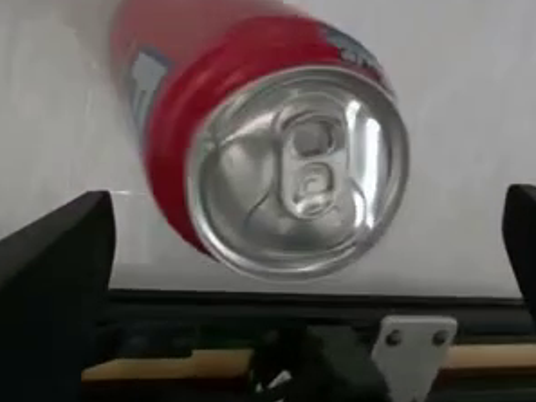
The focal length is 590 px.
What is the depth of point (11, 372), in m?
0.07
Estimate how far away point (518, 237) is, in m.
0.10
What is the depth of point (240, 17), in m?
0.14
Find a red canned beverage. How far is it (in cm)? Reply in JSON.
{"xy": [257, 91], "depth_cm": 12.0}
